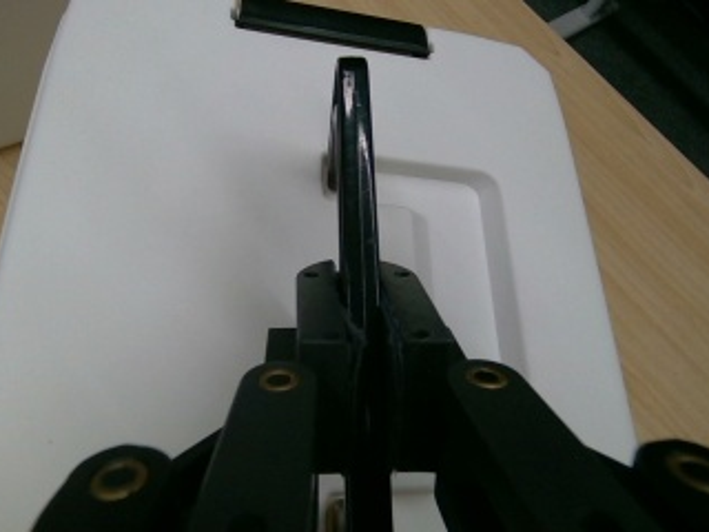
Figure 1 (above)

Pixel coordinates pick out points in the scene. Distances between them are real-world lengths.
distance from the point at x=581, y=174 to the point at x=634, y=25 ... 161.9 cm
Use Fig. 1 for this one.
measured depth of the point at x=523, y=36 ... 38.9 cm
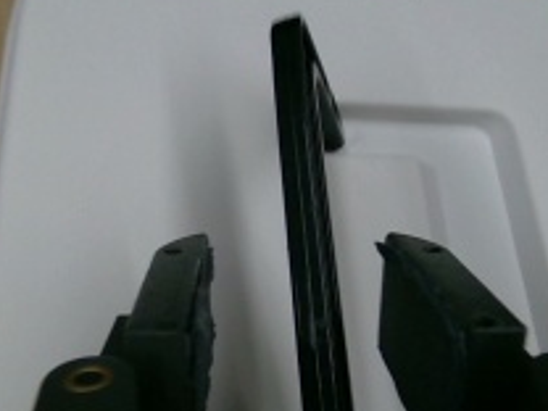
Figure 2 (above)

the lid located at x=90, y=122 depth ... 14.7 cm
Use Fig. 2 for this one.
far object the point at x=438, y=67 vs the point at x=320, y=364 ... the point at x=438, y=67
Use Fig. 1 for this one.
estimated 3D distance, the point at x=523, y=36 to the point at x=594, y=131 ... 9.4 cm
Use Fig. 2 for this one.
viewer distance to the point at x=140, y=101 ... 15.3 cm
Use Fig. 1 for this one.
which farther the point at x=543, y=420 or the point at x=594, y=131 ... the point at x=594, y=131
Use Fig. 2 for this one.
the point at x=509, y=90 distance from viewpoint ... 17.7 cm
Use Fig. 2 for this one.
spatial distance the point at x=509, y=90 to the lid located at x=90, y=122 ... 12.2 cm
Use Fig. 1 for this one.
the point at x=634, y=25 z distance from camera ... 161.2 cm
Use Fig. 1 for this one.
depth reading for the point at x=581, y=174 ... 35.0 cm
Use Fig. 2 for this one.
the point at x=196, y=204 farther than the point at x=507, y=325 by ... 7.3 cm
